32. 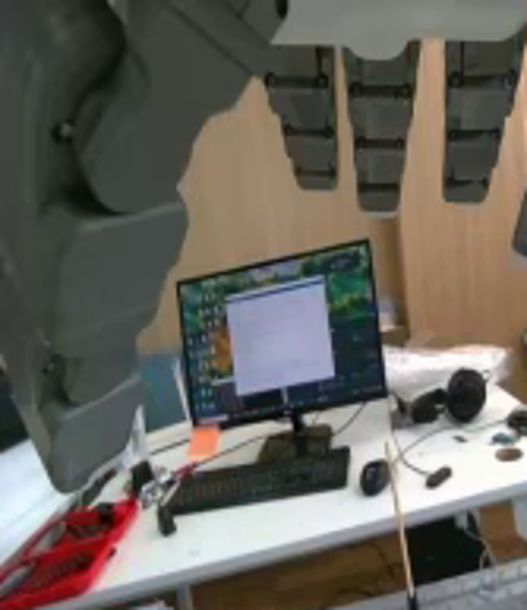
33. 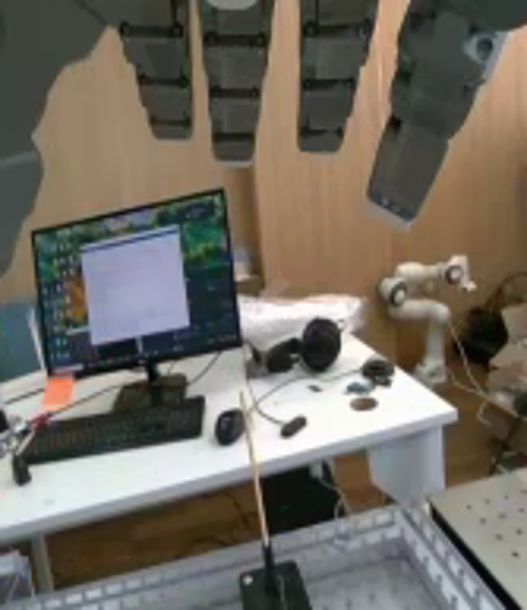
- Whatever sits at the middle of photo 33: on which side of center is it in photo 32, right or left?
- right
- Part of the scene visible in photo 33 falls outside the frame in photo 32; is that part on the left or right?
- right
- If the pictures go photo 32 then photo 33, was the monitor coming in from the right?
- yes
